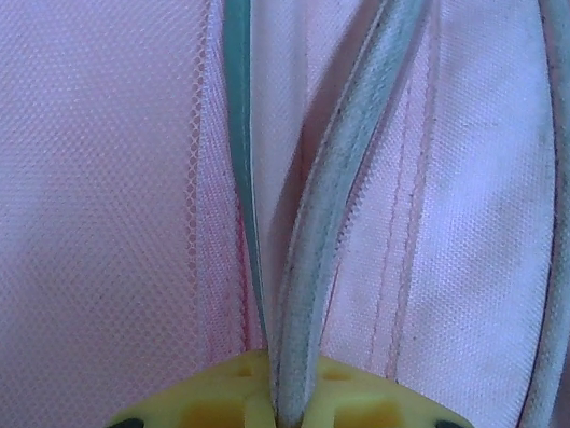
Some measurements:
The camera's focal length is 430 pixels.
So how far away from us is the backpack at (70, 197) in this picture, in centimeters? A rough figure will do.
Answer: 10 centimeters
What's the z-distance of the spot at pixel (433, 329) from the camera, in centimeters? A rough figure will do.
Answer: 11 centimeters
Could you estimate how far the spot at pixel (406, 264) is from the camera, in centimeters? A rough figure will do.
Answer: 11 centimeters
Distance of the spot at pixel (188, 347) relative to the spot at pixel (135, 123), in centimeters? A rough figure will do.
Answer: 5 centimeters
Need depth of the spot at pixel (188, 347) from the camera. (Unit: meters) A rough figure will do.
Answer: 0.10 meters
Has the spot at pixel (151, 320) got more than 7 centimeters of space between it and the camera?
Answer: yep
